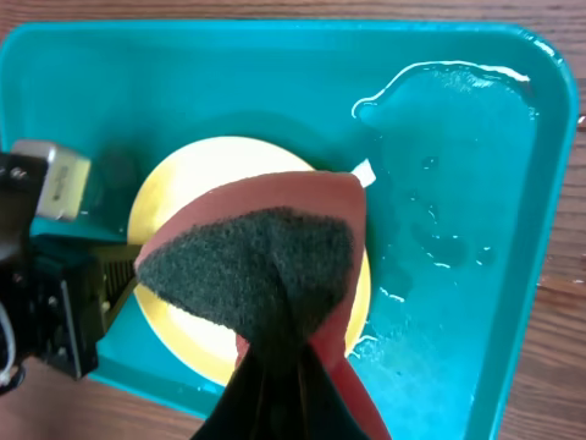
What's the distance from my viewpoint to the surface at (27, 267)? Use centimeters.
I'd estimate 21.1 cm.
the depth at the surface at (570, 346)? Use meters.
Its depth is about 0.241 m.
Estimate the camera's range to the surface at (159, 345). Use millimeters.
Looks like 342 mm.
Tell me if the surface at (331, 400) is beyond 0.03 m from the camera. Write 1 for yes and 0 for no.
1
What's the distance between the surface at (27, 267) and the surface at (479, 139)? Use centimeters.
About 26.3 cm apart.
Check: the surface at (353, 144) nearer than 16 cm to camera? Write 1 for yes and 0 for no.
0
